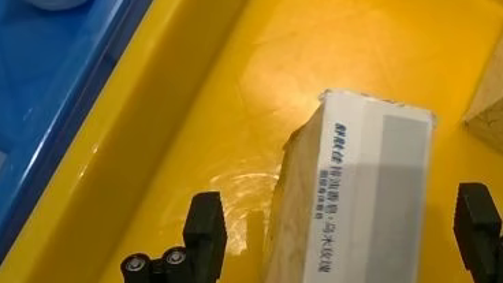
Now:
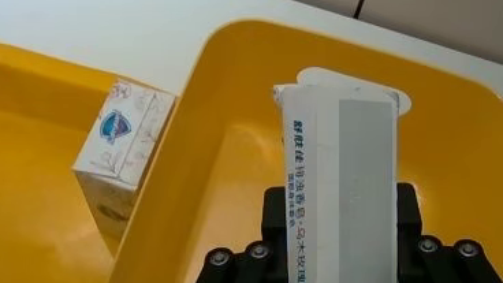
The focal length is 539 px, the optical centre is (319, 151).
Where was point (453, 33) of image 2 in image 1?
out of view
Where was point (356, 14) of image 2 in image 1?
out of view
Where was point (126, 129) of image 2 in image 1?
out of view
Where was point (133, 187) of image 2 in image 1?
out of view
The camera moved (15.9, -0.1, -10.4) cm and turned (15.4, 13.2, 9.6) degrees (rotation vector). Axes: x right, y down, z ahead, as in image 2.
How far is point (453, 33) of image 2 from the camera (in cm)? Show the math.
In image 1: out of view, so can't triangulate
Estimated depth ~ 49.8 cm
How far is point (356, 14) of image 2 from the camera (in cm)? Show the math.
In image 1: out of view, so can't triangulate
Estimated depth ~ 50.5 cm
